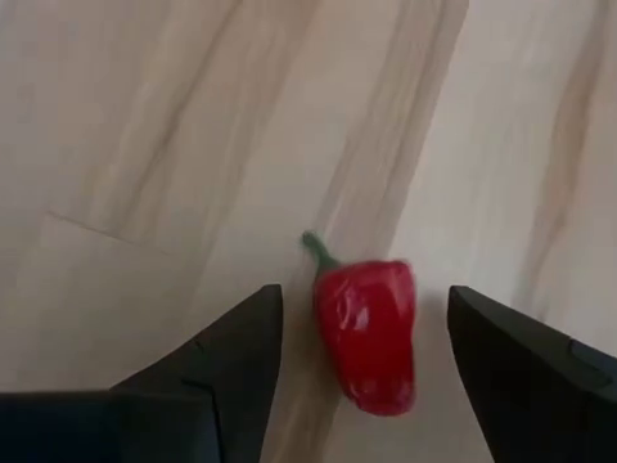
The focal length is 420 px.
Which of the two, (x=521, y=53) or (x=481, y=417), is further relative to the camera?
(x=521, y=53)

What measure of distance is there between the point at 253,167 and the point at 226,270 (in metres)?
0.031

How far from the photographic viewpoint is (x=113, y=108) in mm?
126

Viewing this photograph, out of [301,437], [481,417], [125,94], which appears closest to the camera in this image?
[481,417]

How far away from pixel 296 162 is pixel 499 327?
2.80 inches

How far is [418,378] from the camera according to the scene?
0.109 metres

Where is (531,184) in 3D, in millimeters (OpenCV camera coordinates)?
(68, -14, 122)

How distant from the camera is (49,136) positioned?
12.3cm

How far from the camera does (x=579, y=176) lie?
0.404 feet

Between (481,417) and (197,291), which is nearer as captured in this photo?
(481,417)

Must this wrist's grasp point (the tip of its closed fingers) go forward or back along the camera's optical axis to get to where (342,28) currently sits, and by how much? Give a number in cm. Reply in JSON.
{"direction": "forward", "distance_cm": 2.6}

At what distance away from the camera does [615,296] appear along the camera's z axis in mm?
114

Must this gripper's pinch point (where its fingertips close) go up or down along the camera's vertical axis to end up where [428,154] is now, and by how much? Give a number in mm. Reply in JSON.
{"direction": "up", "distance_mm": 42}

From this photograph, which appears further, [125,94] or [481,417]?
[125,94]

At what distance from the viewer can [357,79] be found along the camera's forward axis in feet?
0.426

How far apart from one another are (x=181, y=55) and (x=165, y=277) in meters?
0.069

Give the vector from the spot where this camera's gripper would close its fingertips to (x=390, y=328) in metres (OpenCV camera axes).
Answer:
(0.004, 0.003, -0.012)

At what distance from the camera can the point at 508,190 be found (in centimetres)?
12.2

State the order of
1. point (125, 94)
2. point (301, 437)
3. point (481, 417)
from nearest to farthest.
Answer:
point (481, 417), point (301, 437), point (125, 94)

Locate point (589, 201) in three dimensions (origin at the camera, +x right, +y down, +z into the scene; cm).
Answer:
(8.5, -0.9, 12.1)

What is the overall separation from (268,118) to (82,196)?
5.7cm

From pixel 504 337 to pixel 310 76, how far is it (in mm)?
94

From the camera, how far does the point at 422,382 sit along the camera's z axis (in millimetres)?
108

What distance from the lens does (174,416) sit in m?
0.047

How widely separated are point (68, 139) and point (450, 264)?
0.116m

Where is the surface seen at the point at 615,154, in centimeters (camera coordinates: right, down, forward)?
(9.6, -2.4, 12.5)

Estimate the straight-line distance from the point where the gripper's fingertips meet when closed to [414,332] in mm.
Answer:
16
